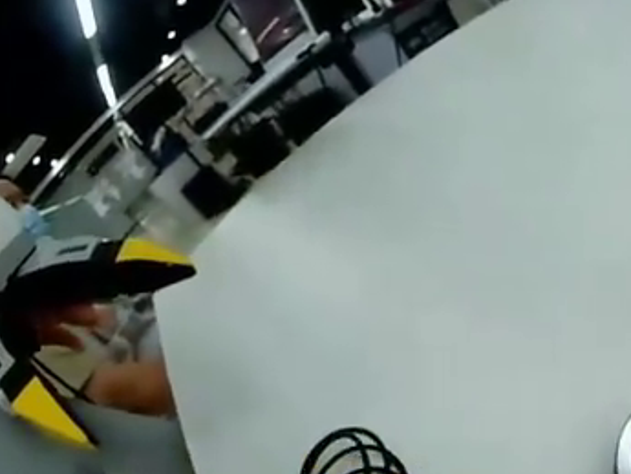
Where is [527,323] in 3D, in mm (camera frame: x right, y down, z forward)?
(83, 32, 132)

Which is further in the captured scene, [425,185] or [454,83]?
[454,83]

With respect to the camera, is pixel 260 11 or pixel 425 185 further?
pixel 260 11

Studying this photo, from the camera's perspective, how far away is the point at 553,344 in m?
0.118

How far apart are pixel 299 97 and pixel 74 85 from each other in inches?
122.46

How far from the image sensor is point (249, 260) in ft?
1.150

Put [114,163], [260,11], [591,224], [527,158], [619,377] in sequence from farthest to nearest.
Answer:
[114,163], [260,11], [527,158], [591,224], [619,377]

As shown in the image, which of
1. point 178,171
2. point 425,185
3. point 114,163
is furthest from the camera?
point 114,163

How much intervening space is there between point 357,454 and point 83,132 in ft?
18.791

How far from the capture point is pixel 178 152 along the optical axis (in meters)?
3.540

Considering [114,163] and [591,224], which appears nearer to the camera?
[591,224]

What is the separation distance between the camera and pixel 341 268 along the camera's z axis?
0.245 m

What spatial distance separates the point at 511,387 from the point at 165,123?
12.225ft

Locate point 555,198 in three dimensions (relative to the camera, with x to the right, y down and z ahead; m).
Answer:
(0.122, -0.024, 0.172)

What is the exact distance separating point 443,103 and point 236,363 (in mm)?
309

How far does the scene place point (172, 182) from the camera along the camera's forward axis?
3.474 metres

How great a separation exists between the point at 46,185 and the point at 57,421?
18.904 ft

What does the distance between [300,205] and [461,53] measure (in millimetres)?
334

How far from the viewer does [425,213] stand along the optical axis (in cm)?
23.3

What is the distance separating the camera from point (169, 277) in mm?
204

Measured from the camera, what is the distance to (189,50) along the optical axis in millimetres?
4951

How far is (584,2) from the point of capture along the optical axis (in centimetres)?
41.4

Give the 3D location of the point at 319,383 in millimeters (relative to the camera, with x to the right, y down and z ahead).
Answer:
(1, 71, 180)
